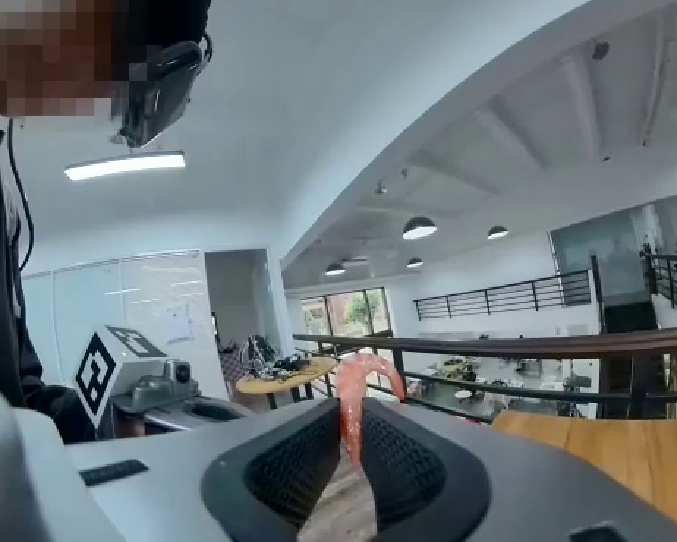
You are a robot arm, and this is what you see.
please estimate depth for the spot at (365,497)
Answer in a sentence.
The distance between the lens and the spot at (365,497) is 0.92m.

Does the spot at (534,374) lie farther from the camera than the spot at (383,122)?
Yes

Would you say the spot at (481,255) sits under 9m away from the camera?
Yes

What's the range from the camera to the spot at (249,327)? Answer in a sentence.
The distance from the camera to the spot at (249,327) is 4.56m.

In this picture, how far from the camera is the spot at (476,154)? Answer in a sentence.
The picture puts the spot at (476,154) at a depth of 3.24m.

